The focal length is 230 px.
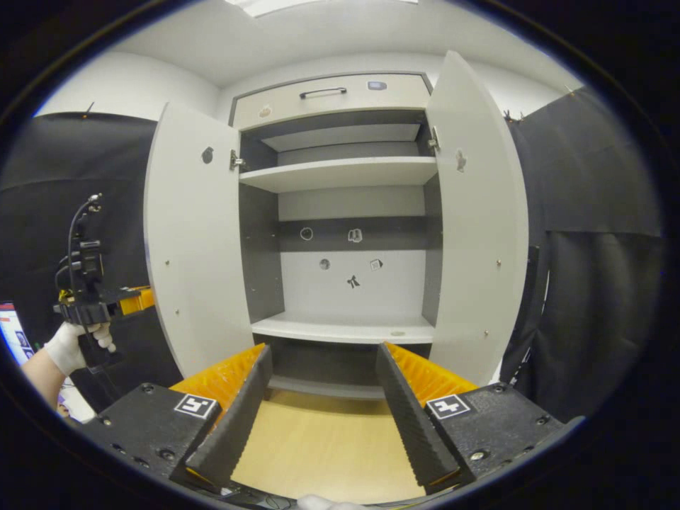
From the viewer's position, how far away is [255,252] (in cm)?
67.6

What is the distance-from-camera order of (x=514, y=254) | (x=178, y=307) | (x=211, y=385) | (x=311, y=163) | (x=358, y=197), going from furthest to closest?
1. (x=358, y=197)
2. (x=311, y=163)
3. (x=178, y=307)
4. (x=514, y=254)
5. (x=211, y=385)

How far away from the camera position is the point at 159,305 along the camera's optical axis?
29.9 cm

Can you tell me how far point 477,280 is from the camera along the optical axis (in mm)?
286

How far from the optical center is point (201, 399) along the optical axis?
2.40 inches

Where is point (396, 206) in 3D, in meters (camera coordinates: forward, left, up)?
(0.790, -0.199, 0.195)

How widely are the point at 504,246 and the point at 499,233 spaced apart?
0.065 ft

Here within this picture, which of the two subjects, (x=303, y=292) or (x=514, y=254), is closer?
(x=514, y=254)

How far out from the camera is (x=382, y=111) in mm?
441

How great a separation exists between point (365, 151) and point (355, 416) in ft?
3.567

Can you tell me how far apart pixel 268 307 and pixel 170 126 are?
70.6 cm

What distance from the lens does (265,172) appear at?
50.7 cm

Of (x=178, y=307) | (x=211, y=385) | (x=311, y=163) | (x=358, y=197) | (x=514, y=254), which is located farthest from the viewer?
(x=358, y=197)

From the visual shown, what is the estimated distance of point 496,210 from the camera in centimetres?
21.4

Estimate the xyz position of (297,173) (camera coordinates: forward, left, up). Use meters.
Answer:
(0.529, 0.098, 0.225)

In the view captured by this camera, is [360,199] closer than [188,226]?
No

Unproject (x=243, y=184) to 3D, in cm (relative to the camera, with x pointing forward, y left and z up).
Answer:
(57.0, 25.4, 22.4)

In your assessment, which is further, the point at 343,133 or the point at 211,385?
the point at 343,133

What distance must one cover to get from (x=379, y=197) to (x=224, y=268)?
570 millimetres

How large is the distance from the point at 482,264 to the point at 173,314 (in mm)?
505

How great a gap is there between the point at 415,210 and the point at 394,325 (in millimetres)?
444

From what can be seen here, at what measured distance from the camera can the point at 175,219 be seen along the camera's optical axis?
13.07 inches

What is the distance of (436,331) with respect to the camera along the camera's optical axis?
0.510 meters
